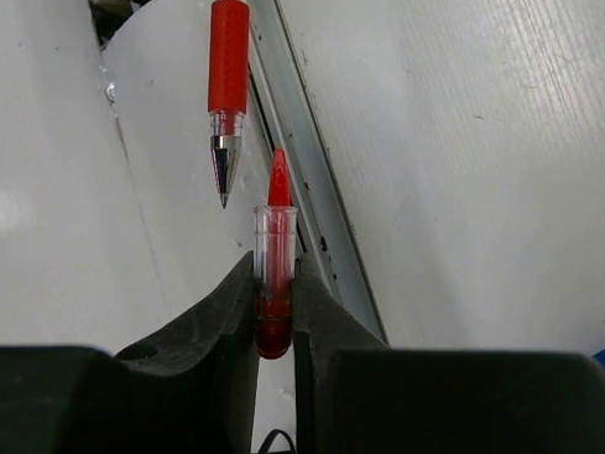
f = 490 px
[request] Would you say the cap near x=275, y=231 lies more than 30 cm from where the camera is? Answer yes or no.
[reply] no
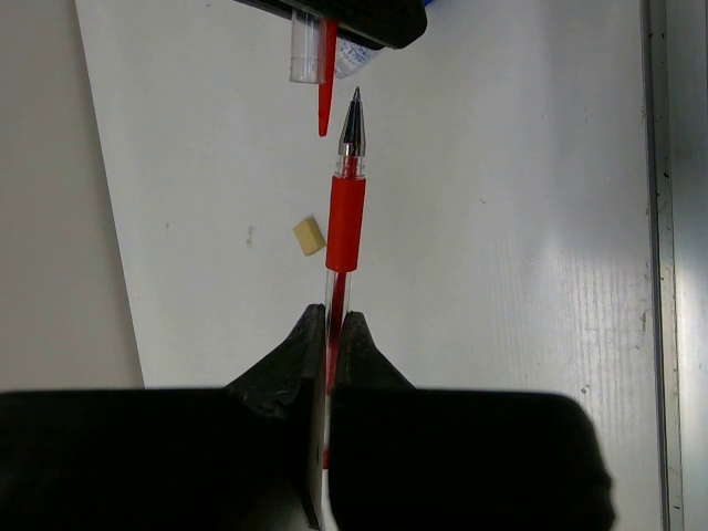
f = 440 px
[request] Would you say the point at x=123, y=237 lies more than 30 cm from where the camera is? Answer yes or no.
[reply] yes
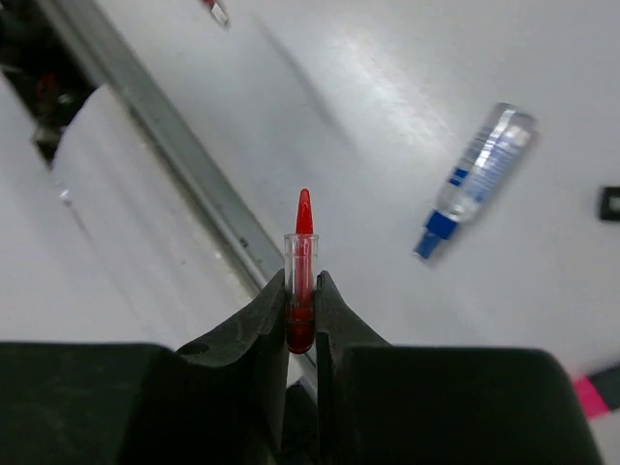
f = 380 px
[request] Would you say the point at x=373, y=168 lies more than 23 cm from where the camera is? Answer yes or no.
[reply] yes
